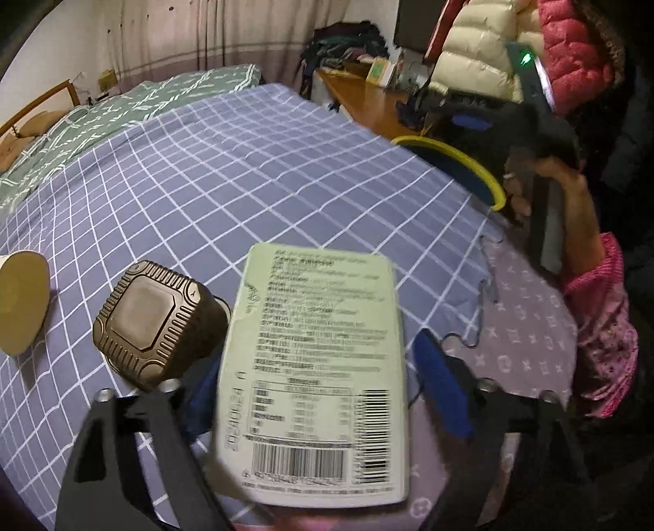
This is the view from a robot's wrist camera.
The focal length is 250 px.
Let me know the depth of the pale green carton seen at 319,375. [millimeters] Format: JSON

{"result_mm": 87}

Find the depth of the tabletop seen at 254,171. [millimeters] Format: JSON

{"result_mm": 217}

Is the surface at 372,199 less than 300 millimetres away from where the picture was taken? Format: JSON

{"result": true}

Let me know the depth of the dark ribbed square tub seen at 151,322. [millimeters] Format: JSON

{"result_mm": 94}

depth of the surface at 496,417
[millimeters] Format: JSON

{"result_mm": 52}

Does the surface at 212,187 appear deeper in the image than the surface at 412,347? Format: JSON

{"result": true}

